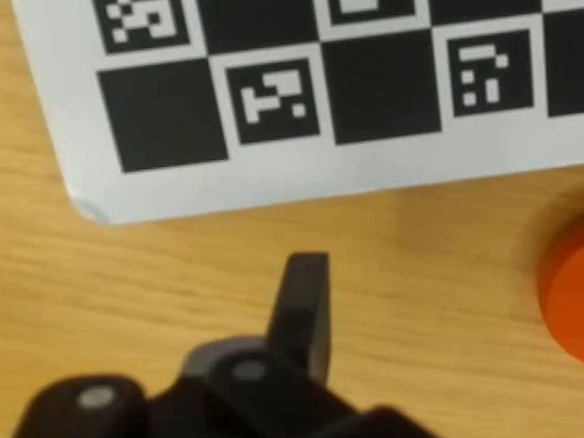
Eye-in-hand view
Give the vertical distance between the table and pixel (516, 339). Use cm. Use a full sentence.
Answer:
Measured up from the table, pixel (516, 339) is at 0.0 cm.
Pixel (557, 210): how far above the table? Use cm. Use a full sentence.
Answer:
Measured up from the table, pixel (557, 210) is at 0.0 cm.
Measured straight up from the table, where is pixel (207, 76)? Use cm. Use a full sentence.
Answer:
Pixel (207, 76) is 1.9 cm above the table.
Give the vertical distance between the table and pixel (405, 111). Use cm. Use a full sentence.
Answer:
Measured up from the table, pixel (405, 111) is at 1.7 cm.
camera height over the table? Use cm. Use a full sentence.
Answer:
The lens's height over the table is 16.5 cm.
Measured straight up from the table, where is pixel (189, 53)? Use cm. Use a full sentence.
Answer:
Measured up from the table, pixel (189, 53) is at 1.9 cm.
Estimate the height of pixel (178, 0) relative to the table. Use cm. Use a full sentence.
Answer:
Measured up from the table, pixel (178, 0) is at 1.9 cm.
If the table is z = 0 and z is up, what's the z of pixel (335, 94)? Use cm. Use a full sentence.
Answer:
Measured up from the table, pixel (335, 94) is at 1.8 cm.
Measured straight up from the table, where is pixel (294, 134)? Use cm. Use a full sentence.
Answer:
Relative to the table, the height of pixel (294, 134) is 1.9 cm.
